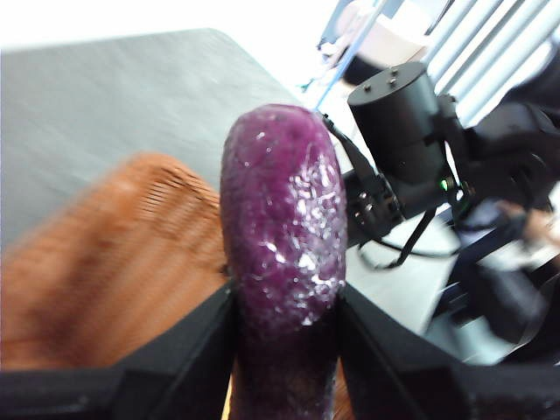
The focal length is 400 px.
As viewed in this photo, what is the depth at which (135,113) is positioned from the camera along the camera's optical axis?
2.180ft

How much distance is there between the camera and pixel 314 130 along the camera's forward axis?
0.350ft

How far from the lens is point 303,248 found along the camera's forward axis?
10.4 centimetres

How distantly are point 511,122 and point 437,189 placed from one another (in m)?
0.075

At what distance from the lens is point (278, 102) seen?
0.928m

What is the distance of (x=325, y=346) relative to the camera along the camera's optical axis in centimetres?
11.4

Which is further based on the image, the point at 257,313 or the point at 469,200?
the point at 469,200

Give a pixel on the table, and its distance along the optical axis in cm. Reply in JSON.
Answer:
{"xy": [113, 114], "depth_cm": 63.8}

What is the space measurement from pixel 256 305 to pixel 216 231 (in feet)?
1.121

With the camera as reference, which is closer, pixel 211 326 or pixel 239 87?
pixel 211 326

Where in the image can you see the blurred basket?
(113, 263)

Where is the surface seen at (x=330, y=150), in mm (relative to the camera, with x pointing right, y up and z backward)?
(12, 17, -109)

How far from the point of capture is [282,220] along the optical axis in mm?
101

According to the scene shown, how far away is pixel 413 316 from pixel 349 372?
610 mm

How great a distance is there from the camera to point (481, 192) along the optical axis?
33.0cm

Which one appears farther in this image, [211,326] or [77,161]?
[77,161]

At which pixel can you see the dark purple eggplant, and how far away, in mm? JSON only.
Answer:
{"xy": [285, 219], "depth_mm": 101}

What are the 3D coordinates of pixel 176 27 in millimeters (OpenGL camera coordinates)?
(-251, 417, -907)

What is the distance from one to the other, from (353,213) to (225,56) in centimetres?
73.7

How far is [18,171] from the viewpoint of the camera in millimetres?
487
